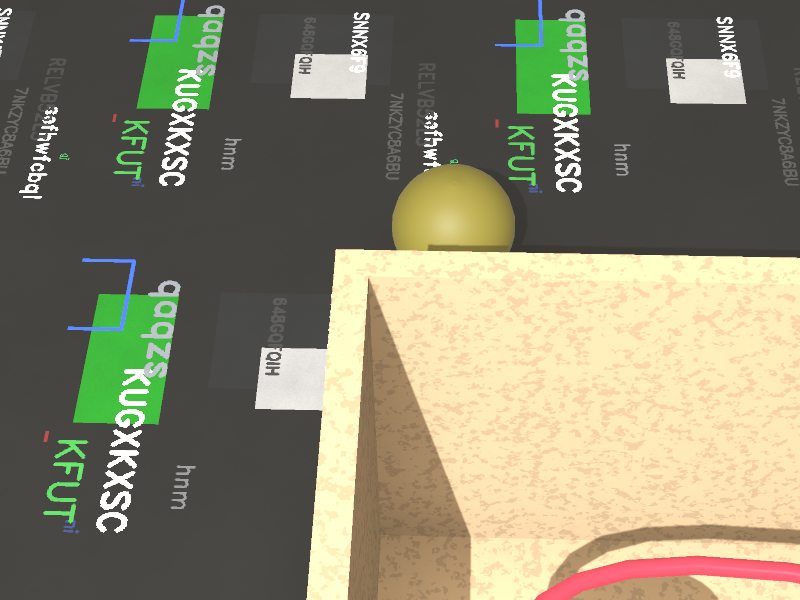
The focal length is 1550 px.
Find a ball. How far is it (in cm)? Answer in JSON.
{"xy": [453, 212], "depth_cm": 68.5}
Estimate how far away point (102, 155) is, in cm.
78.4
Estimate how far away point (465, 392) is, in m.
0.56
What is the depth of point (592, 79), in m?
0.81
